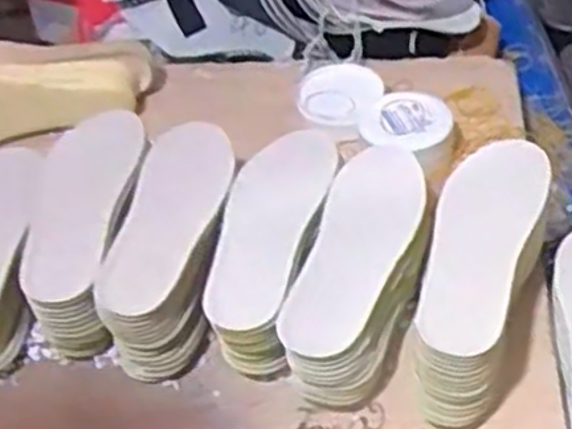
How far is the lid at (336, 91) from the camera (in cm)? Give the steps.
Endpoints: (298, 92), (385, 92)
True size ≈ 10.1 cm
Size in pixels = 385 - 298 = 87 px
Focal length ≈ 870 px
Depth = focal length × true size / size in pixels = 870 × 10.1 / 87 = 101.0 cm
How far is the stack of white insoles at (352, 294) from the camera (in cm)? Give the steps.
Endpoints: (407, 150), (308, 401)
True size ≈ 23.9 cm
Size in pixels = √((407 - 308)² + (401 - 150)²) = 270 px
Depth = focal length × true size / size in pixels = 870 × 23.9 / 270 = 77.0 cm
